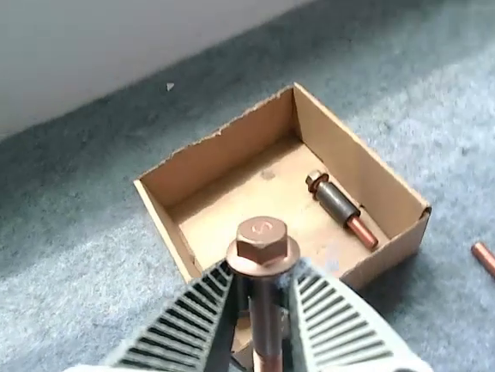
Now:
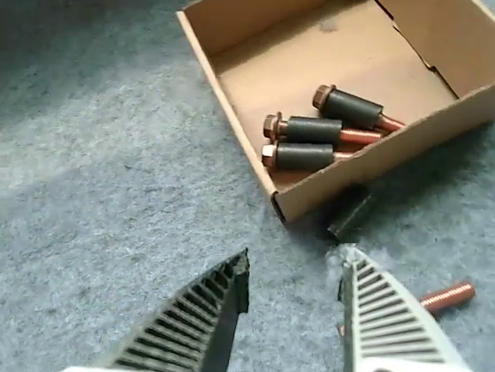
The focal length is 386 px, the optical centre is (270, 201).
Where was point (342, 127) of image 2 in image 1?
hidden
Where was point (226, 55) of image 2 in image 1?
[181, 206]
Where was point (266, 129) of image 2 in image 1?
hidden
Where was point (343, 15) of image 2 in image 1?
[281, 162]
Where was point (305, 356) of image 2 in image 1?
out of view
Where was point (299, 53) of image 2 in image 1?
[248, 201]
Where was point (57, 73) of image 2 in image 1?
[28, 232]
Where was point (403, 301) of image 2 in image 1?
on the gripper
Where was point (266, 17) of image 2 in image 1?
[216, 173]
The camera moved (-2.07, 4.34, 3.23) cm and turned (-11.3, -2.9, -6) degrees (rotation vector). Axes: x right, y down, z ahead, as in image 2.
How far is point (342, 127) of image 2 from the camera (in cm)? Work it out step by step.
Match in image 1: hidden, so can't triangulate
Depth ≈ 24.9 cm
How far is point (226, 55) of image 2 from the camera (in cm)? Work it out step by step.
Match in image 1: (181, 206)
Lens distortion: small
Without the rotation = (181, 206) rotated by (11.3, 2.9, 6) degrees = (204, 121)
Shift in y = 121 − 55 = 66 px
Pixels from centre = 121 − 201 = -80 px
Depth = (focal length × move down − pixels from centre × move ahead) ÷ shift = (386 × 4.34 − (-80) × 3.23) ÷ 66 = (1675.24 − (-258.4)) ÷ 66 = 1933.64 ÷ 66 = 29.3 cm
